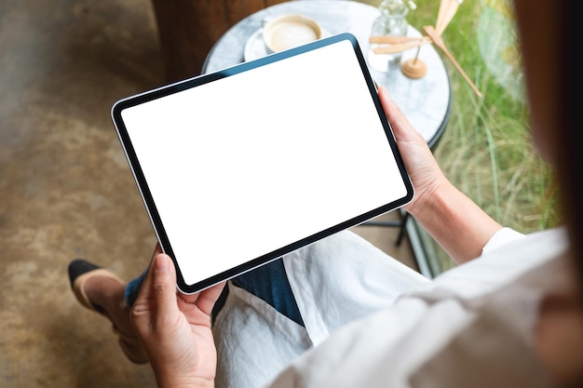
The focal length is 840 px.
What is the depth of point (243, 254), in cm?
93.8
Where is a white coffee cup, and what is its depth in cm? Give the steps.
Location: (290, 32)
Edges: (263, 36), (320, 28)
Apparent size = sqrt((320 - 263)**2 + (36 - 28)**2) = 58 px
Actual size ~ 8.3 cm
Distance = focal length * actual size / apparent size = 840 * 8.3 / 58 = 120.2 cm
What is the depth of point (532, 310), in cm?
64.0
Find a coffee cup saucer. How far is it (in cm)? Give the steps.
Location: (261, 47)
Edges: (245, 49), (328, 31)
Apparent size = sqrt((328 - 245)**2 + (49 - 31)**2) = 85 px
Actual size ~ 12.4 cm
Distance = focal length * actual size / apparent size = 840 * 12.4 / 85 = 122.5 cm
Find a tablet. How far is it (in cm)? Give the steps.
Location: (263, 159)
Edges: (142, 195), (386, 120)
Apparent size = sqrt((386 - 142)**2 + (195 - 120)**2) = 255 px
Actual size ~ 28.8 cm
Distance = focal length * actual size / apparent size = 840 * 28.8 / 255 = 94.9 cm
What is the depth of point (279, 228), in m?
0.952
